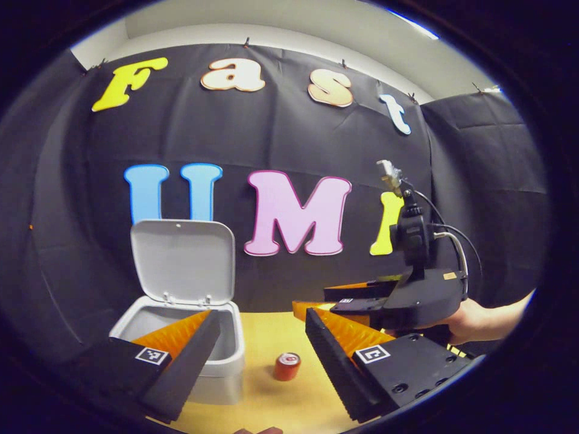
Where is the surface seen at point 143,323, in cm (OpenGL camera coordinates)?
(-28.1, -24.3, -24.3)

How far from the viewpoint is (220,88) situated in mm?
509

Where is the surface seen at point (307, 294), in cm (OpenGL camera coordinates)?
(7.9, -34.9, -71.5)

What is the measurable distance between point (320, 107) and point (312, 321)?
0.759m

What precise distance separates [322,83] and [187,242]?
32.34 inches

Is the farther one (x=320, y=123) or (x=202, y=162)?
(x=320, y=123)

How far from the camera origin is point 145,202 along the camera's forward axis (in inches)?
19.17

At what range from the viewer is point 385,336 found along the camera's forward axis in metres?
0.082

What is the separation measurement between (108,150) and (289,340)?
1013mm

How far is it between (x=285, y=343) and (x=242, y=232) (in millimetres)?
467

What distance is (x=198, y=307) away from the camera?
322 mm

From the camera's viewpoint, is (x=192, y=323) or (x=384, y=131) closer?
(x=192, y=323)

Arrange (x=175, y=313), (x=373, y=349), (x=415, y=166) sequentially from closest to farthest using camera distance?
1. (x=373, y=349)
2. (x=175, y=313)
3. (x=415, y=166)

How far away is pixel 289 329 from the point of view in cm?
61.9

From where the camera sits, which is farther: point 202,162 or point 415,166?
point 415,166

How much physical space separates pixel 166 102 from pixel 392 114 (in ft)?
3.162

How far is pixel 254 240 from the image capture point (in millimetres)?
619

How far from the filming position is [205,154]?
531mm

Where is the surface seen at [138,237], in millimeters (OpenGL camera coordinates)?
(-267, -41, -266)

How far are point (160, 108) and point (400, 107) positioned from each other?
42.99 inches

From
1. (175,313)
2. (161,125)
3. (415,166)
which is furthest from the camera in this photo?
(415,166)

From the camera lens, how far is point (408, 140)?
75.1cm

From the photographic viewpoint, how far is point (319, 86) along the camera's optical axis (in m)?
0.612
